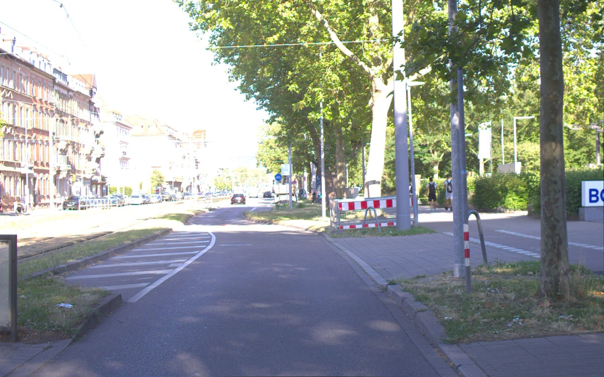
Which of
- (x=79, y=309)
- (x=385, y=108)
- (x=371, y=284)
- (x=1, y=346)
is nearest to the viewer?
(x=1, y=346)

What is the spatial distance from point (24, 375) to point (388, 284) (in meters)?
8.27

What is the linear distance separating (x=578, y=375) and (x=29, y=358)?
14.5 feet

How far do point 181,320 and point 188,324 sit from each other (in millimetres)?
194

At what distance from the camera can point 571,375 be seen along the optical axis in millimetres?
8000

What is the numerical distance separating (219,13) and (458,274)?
23342 mm

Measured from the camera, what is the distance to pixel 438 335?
1002cm

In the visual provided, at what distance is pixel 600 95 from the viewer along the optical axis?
38.1 meters

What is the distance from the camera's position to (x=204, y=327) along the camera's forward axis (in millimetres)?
10788

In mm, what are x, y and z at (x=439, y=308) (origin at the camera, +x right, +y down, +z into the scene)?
(1484, 1301, 11439)

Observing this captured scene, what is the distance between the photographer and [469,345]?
948 centimetres

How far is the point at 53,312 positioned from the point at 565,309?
517cm

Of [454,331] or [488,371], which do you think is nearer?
[488,371]

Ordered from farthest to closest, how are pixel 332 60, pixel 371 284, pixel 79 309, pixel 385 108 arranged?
pixel 332 60
pixel 385 108
pixel 371 284
pixel 79 309

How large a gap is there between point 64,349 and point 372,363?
2.72m

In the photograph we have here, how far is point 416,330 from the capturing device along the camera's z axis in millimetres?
10684

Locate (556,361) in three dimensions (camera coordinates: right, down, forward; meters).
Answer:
(2.05, 1.40, 8.59)

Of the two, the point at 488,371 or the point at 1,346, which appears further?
the point at 1,346

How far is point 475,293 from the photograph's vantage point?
40.9 feet

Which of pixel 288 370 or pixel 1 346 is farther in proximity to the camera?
pixel 1 346

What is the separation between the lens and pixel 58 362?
884 cm

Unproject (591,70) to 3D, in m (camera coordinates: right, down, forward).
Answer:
(10.23, -3.97, 37.78)

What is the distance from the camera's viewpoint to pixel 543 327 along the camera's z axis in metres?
10.1
